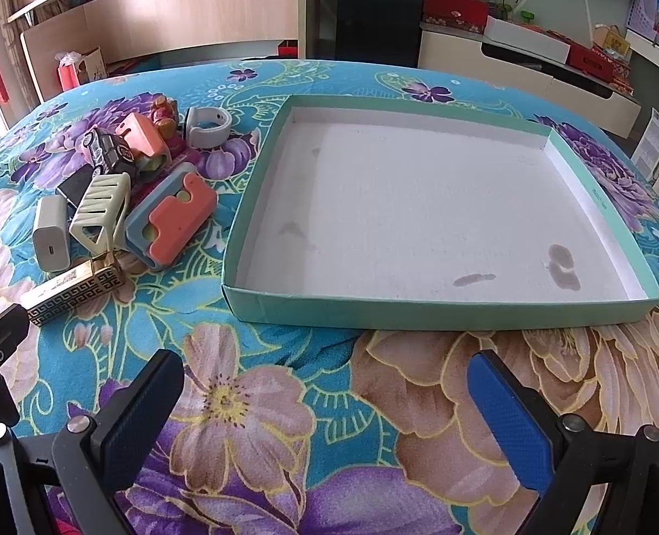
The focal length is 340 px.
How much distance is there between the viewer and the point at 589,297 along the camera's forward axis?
0.18 metres

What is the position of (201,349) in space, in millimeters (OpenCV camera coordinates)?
(-67, 43, 162)

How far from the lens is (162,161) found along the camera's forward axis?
0.23 metres

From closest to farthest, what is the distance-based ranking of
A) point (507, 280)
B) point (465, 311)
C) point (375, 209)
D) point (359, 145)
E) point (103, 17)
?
1. point (465, 311)
2. point (507, 280)
3. point (375, 209)
4. point (359, 145)
5. point (103, 17)

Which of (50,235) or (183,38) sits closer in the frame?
(50,235)

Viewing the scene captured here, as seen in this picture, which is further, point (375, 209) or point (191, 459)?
point (375, 209)

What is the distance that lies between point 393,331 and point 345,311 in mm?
33

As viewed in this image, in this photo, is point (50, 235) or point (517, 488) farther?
point (50, 235)

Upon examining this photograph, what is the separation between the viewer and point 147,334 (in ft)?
0.54

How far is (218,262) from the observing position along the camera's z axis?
0.655ft

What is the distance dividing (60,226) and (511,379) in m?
0.26

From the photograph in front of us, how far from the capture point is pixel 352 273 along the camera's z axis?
19.5 centimetres

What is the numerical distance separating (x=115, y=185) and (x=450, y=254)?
22.8cm

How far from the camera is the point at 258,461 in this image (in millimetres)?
129

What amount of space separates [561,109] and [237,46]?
1517mm

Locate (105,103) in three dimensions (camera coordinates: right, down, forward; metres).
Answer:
(-0.336, -0.243, 0.371)

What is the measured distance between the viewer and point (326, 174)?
0.26 meters

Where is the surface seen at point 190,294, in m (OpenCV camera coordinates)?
(-0.082, 0.017, 0.184)

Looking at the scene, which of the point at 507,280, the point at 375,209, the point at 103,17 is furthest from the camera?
the point at 103,17

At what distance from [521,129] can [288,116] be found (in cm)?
24.7

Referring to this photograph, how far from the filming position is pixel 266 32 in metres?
1.20

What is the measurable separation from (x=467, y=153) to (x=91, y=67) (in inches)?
60.81

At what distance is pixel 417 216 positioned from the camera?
227mm
